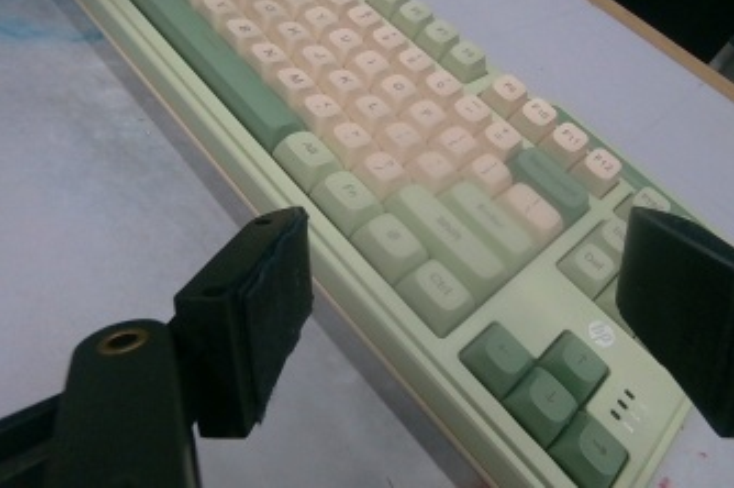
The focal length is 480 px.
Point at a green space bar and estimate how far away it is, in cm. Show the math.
Pixel: (242, 91)
Opposite edges: (196, 69), (225, 42)
Size in the image = √((225 − 196)² + (69 − 42)²) = 40 px
True size ≈ 1.7 cm
Depth = focal length × true size / size in the image = 480 × 1.7 / 40 = 20.4 cm
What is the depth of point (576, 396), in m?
0.150
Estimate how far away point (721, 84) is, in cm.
44.3
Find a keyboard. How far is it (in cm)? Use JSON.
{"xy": [359, 119], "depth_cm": 19.7}
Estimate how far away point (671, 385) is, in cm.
16.5
